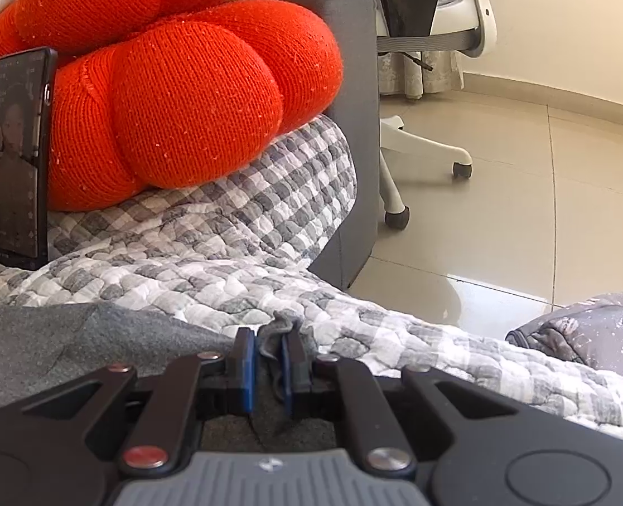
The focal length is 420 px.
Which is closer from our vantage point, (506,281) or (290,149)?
(290,149)

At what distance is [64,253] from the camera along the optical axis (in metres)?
0.265

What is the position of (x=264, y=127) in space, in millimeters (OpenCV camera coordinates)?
(-32, -88, 280)

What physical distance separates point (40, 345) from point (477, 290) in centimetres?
75.2

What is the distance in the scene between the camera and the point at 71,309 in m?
0.175

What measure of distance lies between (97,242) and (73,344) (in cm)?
15.1

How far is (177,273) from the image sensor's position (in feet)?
0.738

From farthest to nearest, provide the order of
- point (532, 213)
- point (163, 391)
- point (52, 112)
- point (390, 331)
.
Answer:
point (532, 213), point (52, 112), point (390, 331), point (163, 391)

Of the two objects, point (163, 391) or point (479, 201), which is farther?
point (479, 201)

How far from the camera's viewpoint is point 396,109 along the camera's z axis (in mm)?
1517

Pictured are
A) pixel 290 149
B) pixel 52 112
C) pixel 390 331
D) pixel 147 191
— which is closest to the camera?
pixel 390 331

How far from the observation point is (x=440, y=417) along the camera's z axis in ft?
0.220

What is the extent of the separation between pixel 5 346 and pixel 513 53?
1.971 meters

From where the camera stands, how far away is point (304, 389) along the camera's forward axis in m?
0.092

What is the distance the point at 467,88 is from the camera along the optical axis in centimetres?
167.7

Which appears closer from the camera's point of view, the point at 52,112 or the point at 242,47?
the point at 52,112

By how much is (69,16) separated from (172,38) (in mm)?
93

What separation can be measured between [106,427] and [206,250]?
0.777 feet

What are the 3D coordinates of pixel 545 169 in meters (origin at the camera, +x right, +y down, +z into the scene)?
(0.726, -0.246, 1.114)

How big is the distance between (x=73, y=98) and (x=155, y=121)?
0.215 feet

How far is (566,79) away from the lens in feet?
4.829

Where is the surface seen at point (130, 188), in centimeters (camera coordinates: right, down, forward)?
(-13.3, -4.8, 28.3)

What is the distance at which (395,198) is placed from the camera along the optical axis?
887mm
